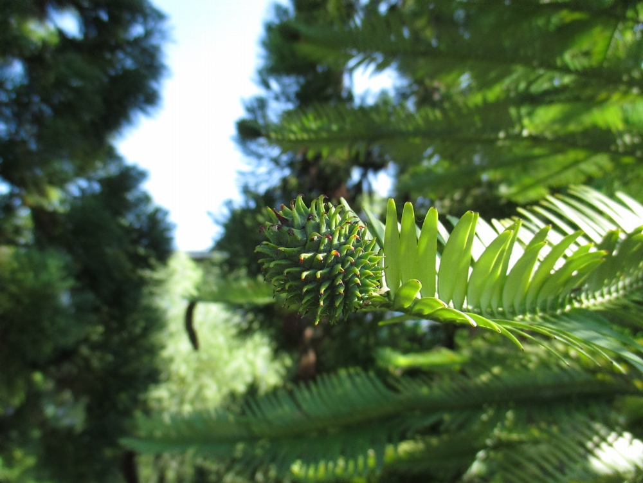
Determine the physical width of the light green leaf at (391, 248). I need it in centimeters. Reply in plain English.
To fit around the light green leaf at (391, 248), the fingers should spread 0.3 centimeters.
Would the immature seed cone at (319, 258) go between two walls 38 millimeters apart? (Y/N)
Y
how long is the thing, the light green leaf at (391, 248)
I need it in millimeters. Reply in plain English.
In the real world, the longest dimension of the light green leaf at (391, 248) is about 20 millimeters.
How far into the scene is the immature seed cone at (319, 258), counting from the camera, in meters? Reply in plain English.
Relative to the camera, the immature seed cone at (319, 258) sits at a depth of 0.121 meters.
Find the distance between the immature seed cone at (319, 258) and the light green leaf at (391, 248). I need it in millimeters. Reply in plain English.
From the immature seed cone at (319, 258) to the light green leaf at (391, 248) it is 17 millimeters.
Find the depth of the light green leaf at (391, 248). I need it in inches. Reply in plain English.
From where the picture was taken, the light green leaf at (391, 248) is about 5.1 inches away.
